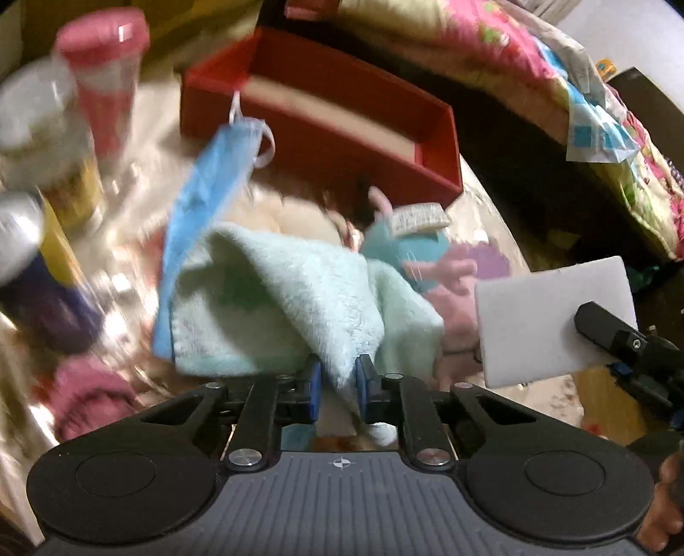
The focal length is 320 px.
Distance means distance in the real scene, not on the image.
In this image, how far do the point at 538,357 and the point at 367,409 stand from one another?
102 mm

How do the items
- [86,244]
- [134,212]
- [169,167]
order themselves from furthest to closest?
[169,167], [134,212], [86,244]

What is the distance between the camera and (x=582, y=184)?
645mm

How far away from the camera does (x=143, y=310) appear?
18.9cm

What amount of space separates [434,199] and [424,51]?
38.0cm

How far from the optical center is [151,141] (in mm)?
246

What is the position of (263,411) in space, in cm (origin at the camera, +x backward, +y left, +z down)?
(-7.8, 2.0, 3.1)

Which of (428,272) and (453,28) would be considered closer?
(428,272)

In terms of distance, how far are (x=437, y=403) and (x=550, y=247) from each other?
1152mm

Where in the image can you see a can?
[30, 265]

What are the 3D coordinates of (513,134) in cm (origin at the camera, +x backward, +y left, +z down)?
(-58.0, -38.5, -34.8)

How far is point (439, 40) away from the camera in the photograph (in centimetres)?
40.8

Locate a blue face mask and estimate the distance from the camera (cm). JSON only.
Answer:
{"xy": [210, 180], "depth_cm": 19.3}

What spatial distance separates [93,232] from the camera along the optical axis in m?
0.19

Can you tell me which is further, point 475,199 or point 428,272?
point 475,199

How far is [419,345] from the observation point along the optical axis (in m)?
0.16

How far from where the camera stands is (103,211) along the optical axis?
0.652 ft

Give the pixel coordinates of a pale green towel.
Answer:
(274,308)

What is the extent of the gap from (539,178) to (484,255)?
583mm

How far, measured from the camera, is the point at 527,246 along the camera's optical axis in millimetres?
896
